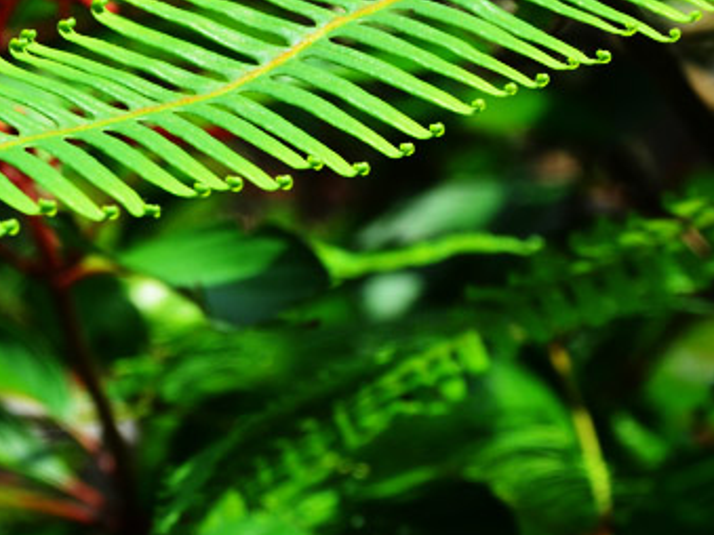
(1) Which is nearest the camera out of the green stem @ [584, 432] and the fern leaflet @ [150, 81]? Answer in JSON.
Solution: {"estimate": "fern leaflet"}
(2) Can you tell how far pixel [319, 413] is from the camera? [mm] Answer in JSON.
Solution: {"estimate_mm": 384}
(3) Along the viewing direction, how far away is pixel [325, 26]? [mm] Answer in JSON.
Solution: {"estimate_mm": 307}
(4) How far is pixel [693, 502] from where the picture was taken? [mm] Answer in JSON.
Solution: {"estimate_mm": 437}
